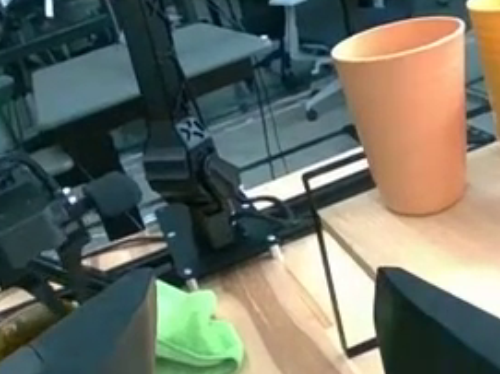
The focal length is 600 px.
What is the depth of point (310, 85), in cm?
389.0
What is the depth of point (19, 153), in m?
0.449
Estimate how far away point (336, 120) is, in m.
3.509
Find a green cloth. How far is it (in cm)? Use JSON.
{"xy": [198, 343], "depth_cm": 58.2}
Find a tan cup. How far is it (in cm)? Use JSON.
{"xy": [399, 61], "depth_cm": 37.3}
